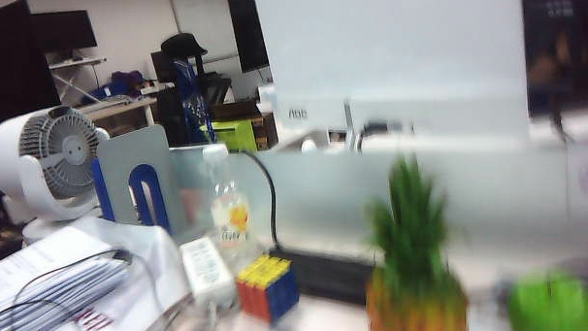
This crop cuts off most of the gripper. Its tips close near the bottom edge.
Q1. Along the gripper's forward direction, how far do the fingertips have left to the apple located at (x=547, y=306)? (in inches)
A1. 8.9 inches

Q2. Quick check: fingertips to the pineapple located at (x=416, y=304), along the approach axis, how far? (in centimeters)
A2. 20.7 centimeters

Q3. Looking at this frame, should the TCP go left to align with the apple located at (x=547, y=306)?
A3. no

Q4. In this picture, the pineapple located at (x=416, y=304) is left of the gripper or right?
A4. right

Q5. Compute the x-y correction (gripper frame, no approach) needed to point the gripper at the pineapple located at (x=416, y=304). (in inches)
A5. 4.9 inches to the right / 9.3 inches down

